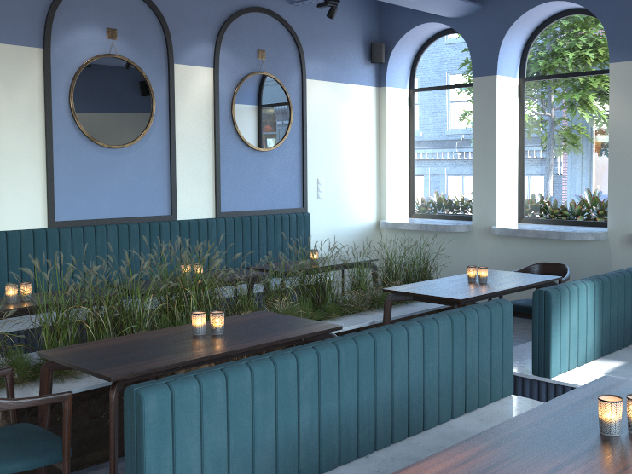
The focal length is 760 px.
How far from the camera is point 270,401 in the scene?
108 inches

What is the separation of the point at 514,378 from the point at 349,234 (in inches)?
195

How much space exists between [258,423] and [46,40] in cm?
486

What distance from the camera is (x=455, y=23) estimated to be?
28.3 ft

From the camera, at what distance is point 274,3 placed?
8217 millimetres

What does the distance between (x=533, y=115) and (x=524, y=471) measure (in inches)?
274

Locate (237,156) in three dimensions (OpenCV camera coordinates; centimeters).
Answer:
(-83, -85, 799)

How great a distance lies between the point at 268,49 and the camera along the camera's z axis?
8.19m

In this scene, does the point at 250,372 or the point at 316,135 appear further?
the point at 316,135

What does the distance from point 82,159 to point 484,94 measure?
14.4 feet

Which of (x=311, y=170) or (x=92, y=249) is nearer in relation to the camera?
(x=92, y=249)

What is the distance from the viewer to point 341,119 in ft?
29.7

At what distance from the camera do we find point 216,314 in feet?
13.3

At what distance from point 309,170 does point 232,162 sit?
1121mm

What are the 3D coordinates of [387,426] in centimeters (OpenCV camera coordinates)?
(30, 80, 323)

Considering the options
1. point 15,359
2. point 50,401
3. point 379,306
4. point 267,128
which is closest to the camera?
point 50,401

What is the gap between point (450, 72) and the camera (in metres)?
9.32

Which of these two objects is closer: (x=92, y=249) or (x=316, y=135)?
(x=92, y=249)

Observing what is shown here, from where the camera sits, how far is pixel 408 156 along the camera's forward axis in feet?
32.3

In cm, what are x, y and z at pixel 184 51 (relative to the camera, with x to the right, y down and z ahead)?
(-129, -183, 745)

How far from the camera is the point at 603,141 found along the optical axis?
798cm

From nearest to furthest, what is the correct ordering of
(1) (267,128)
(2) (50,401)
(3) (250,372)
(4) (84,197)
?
(3) (250,372) → (2) (50,401) → (4) (84,197) → (1) (267,128)

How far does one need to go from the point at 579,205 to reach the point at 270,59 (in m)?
3.76
